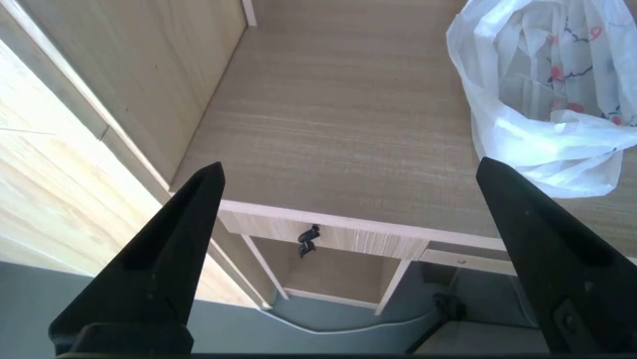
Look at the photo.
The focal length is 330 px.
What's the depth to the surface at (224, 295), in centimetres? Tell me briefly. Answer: 76.9 cm or so.
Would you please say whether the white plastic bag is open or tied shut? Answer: It is open.
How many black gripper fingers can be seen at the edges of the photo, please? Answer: There are two black gripper fingers.
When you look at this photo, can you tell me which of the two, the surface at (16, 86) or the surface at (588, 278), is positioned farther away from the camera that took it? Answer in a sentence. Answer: The surface at (16, 86) is more distant.
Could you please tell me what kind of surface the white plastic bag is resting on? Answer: It is resting on a brown wood-grain desktop.
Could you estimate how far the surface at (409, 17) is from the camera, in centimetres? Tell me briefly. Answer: Close to 51.8 cm.
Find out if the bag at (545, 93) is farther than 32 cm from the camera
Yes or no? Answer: yes
